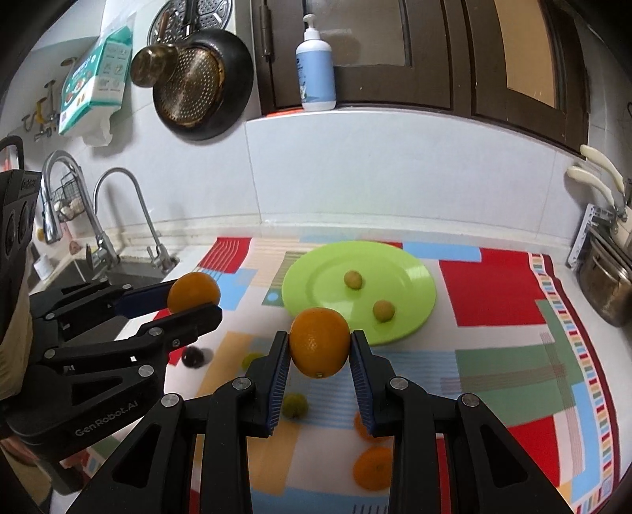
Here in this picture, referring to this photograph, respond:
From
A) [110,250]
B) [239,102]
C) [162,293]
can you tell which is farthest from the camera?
[110,250]

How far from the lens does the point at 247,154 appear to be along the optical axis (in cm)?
38.9

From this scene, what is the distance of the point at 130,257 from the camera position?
52.7 centimetres

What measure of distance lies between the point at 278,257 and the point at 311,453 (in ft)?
1.075

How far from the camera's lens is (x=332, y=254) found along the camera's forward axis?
0.406 m

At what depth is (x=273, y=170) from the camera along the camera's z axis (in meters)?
0.402

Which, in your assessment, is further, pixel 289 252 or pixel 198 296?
pixel 289 252

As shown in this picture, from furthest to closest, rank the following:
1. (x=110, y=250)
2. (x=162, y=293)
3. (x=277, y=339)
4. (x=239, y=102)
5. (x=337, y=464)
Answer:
(x=110, y=250) > (x=239, y=102) > (x=337, y=464) > (x=162, y=293) > (x=277, y=339)

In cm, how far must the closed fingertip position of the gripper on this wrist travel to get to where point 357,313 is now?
19.1

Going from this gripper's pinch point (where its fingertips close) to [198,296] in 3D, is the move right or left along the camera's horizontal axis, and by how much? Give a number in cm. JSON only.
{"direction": "left", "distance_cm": 7.7}

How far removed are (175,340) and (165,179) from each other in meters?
0.503

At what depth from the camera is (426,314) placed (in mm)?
279

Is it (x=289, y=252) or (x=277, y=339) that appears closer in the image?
(x=277, y=339)

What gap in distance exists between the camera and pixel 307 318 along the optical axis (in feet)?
0.373

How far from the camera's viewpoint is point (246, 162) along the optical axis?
39.9 cm

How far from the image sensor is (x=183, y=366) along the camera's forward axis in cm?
25.8

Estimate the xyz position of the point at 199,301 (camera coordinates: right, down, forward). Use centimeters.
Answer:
(-7.5, 1.8, 13.9)

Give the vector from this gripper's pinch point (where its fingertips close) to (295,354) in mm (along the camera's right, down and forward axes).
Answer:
(-12, 2, -20)

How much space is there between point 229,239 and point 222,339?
248mm

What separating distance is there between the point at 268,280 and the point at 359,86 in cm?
38.1

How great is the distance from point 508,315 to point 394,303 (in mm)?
186

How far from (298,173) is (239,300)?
0.771ft

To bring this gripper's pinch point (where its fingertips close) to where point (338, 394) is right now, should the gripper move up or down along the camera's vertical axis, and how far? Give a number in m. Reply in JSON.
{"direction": "down", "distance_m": 0.090}

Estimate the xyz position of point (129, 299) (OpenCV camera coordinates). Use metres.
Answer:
(-0.117, 0.017, 0.115)

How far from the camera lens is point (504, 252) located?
0.374 m

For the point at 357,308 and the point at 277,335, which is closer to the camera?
the point at 277,335

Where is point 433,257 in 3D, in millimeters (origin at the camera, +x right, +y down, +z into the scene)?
(201, -25, 396)
